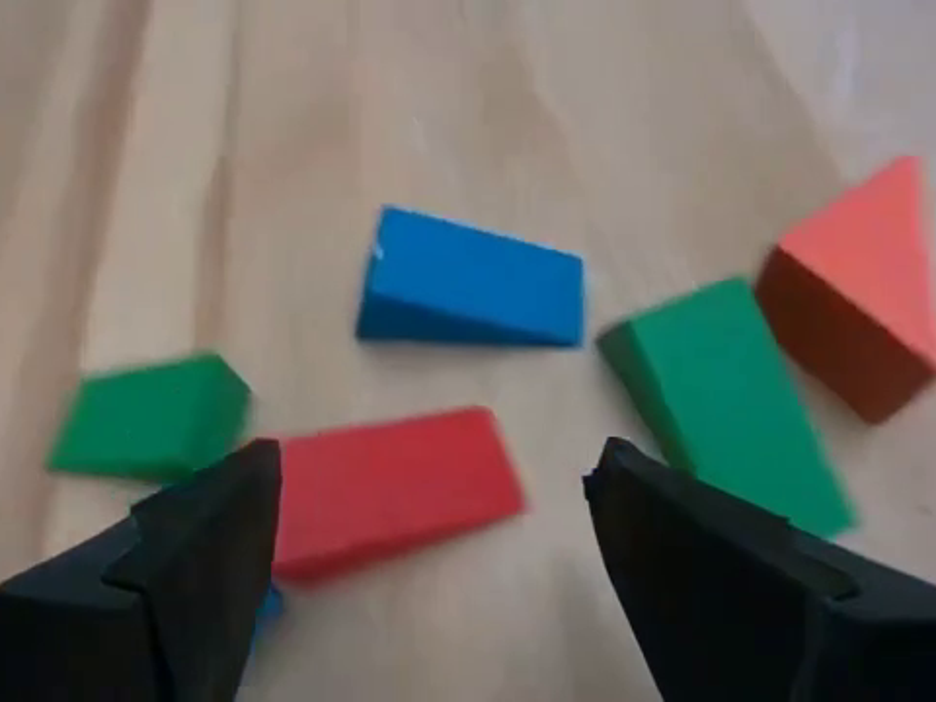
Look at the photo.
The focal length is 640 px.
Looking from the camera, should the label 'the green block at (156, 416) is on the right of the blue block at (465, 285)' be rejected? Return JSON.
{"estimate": "yes"}

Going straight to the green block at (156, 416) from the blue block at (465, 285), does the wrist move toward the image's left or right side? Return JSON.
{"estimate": "left"}

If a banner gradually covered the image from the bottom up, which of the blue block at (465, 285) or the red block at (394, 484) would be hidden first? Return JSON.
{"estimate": "the red block"}

